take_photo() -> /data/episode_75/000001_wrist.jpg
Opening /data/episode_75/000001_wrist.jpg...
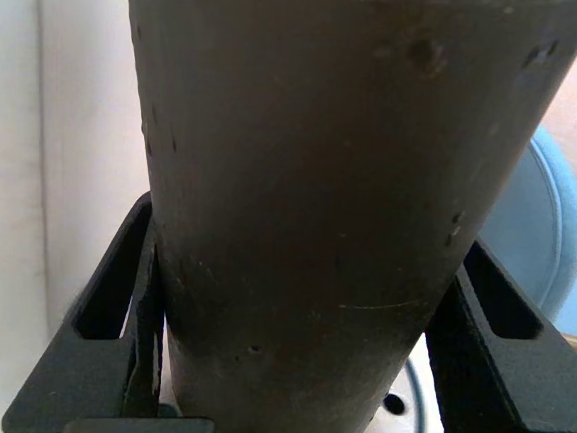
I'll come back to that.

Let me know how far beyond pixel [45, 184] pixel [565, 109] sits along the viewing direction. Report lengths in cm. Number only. 95
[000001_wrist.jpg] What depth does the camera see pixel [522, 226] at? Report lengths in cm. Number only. 62
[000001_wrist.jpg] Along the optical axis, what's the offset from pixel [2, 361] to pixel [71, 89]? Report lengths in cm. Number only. -2
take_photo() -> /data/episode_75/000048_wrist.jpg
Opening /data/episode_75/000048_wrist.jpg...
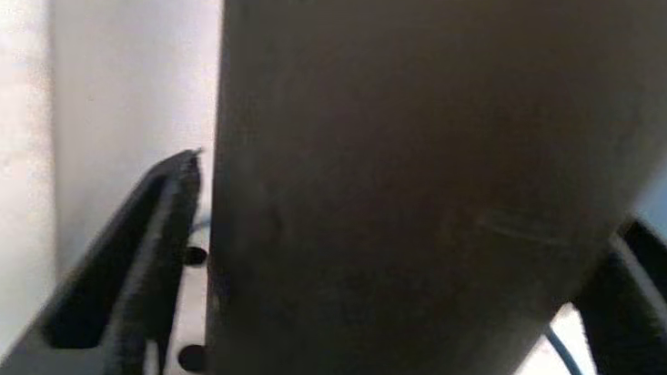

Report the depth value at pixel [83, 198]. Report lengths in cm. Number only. 13
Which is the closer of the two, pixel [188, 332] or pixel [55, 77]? pixel [55, 77]
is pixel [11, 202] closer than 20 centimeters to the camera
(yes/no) yes
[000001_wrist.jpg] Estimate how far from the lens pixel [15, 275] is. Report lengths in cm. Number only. 13
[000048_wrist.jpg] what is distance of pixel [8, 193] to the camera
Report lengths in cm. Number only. 11
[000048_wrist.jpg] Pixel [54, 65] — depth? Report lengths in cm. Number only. 11
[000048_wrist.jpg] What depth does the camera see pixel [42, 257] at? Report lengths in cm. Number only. 12
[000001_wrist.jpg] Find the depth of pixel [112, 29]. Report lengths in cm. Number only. 12
